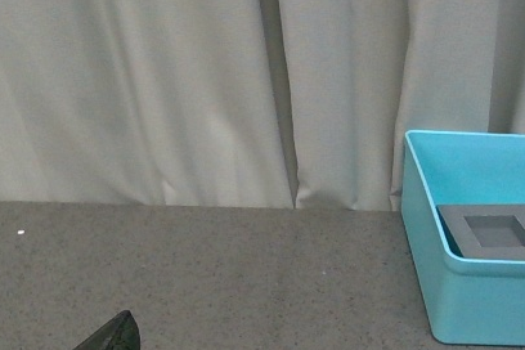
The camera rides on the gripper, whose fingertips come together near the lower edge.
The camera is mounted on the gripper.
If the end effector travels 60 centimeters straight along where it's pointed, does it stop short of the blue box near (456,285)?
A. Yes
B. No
B
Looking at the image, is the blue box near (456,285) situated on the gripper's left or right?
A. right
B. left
A
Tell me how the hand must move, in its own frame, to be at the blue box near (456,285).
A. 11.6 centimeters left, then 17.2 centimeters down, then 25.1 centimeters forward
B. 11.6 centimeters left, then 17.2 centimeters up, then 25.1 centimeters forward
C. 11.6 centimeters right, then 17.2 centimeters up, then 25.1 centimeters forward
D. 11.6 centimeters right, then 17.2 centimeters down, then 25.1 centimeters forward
D
